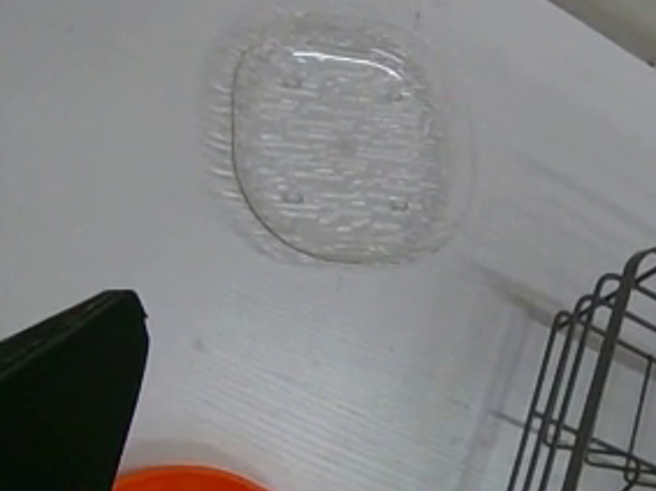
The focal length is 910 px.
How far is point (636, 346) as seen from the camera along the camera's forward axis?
0.559m

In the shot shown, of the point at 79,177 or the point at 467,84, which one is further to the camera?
the point at 467,84

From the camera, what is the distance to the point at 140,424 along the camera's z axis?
0.445 meters

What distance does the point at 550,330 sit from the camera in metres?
0.538

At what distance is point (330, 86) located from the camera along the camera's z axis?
1.692 feet

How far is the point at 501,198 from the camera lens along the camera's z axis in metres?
0.543

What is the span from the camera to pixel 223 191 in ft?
1.579

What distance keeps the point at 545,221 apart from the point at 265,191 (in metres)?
0.179

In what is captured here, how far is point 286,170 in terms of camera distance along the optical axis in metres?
0.496

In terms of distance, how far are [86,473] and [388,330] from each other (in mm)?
372

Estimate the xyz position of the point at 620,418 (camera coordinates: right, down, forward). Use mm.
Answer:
(180, 106, 544)

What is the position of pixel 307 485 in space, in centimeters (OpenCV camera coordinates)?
(-0.9, 12.1, 46.8)

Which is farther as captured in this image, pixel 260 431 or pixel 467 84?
pixel 467 84

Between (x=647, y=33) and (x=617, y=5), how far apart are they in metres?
0.032

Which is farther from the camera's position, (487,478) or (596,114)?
(596,114)

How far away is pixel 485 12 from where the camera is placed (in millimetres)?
566

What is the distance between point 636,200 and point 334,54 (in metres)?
0.224
